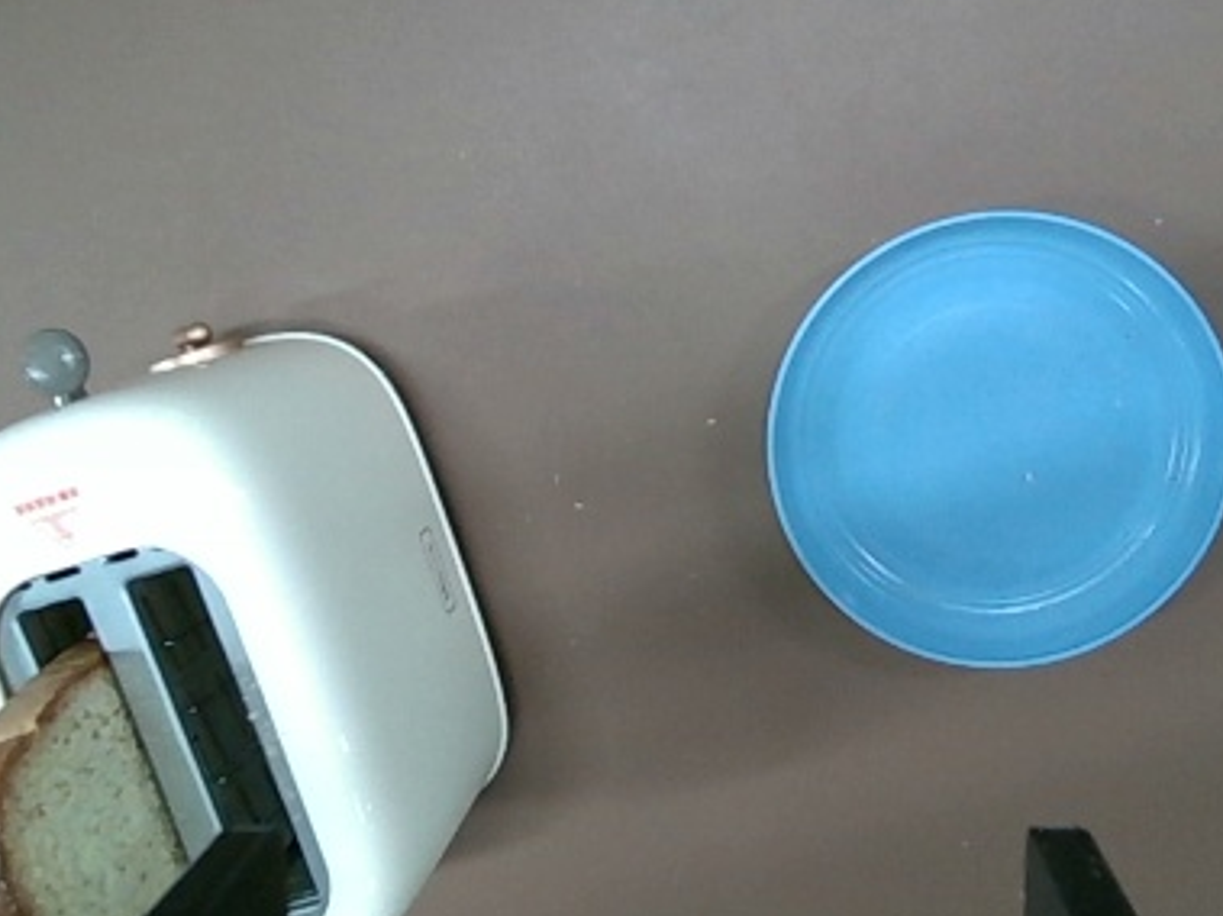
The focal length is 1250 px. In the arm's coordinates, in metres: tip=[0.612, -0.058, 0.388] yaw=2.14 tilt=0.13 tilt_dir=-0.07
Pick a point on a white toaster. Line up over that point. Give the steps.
White toaster: at (230, 520)
Going straight down, the gripper lands at: (784, 356)
Error right in the picture ≈ -0.179 m
Error up in the picture ≈ -0.029 m
Picture right, in the arm's axes = (cos(yaw), sin(yaw)) = (cos(2.14), sin(2.14)) = (-0.539, 0.842)
Picture up, in the arm's axes = (-sin(yaw), cos(yaw)) = (-0.842, -0.539)
Move = error right * picture right + error up * picture up = -0.179 * (-0.539, 0.842) + (-0.029) * (-0.842, -0.539) = (0.121, -0.135) m
Goal = tip + move = (0.612, -0.058) + (0.121, -0.135) = (0.733, -0.193) m
Length of the move = sqrt(0.121^2 + (-0.135)^2) = 0.181 m
Lined up before the move (within 0.02 m)? 0.181 >= 0.02, so no
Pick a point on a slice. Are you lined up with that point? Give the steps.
Slice: at (59, 843)
Going straight down, the gripper lands at: (784, 356)
Error right in the picture ≈ -0.220 m
Error up in the picture ≈ -0.119 m
Picture right, in the arm's axes = (cos(yaw), sin(yaw)) = (cos(2.14), sin(2.14)) = (-0.539, 0.842)
Picture up, in the arm's axes = (-sin(yaw), cos(yaw)) = (-0.842, -0.539)
Move = error right * picture right + error up * picture up = -0.220 * (-0.539, 0.842) + (-0.119) * (-0.842, -0.539) = (0.219, -0.121) m
Goal = tip + move = (0.612, -0.058) + (0.219, -0.121) = (0.831, -0.179) m
Length of the move = sqrt(0.219^2 + (-0.121)^2) = 0.250 m
Lined up (within 0.02 m)? 0.250 >= 0.02, so no
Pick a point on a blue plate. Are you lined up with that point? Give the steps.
Blue plate: at (1005, 401)
Going straight down, the gripper lands at: (784, 356)
Error right in the picture ≈ 0.095 m
Error up in the picture ≈ -0.022 m
Picture right, in the arm's axes = (cos(yaw), sin(yaw)) = (cos(2.14), sin(2.14)) = (-0.539, 0.842)
Picture up, in the arm's axes = (-sin(yaw), cos(yaw)) = (-0.842, -0.539)
Move = error right * picture right + error up * picture up = 0.095 * (-0.539, 0.842) + (-0.022) * (-0.842, -0.539) = (-0.033, 0.092) m
Goal = tip + move = (0.612, -0.058) + (-0.033, 0.092) = (0.579, 0.034) m
Length of the move = sqrt((-0.033)^2 + 0.092^2) = 0.098 m
Lined up (within 0.02 m)? 0.098 >= 0.02, so no
